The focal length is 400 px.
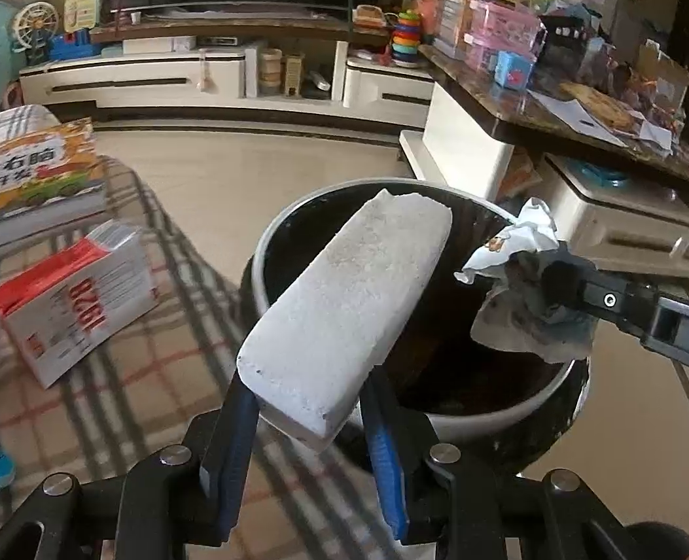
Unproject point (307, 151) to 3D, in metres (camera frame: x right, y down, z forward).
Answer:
(-0.134, -0.488, 1.472)

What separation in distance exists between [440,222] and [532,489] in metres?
0.10

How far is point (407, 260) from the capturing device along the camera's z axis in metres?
0.13

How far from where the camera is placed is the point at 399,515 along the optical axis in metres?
0.07

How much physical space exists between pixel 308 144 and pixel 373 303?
1.50 metres

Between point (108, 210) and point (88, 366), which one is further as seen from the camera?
point (108, 210)

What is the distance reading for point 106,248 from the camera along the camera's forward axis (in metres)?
0.16

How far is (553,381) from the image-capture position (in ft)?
0.56

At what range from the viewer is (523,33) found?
2.845 ft

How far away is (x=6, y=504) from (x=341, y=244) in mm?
179

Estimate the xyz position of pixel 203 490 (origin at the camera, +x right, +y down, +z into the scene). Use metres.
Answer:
(-0.027, 0.042, 0.068)

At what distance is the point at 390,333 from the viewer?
0.11 meters

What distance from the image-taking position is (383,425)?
87 millimetres

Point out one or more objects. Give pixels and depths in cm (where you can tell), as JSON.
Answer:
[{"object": "cluttered coffee table", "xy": [585, 123], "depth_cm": 80.5}, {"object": "plaid-covered couch", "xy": [147, 404], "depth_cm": 15.6}, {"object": "TV stand", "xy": [212, 80], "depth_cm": 141.7}, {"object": "white foam block", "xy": [350, 313], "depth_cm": 11.2}, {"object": "wrapper", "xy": [521, 239]}, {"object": "red-and-white box", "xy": [82, 299], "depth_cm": 15.5}]

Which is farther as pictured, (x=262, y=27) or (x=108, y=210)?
(x=262, y=27)

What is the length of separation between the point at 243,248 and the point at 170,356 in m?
0.88

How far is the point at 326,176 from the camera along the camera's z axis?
134.6 cm

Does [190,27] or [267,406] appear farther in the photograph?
[190,27]
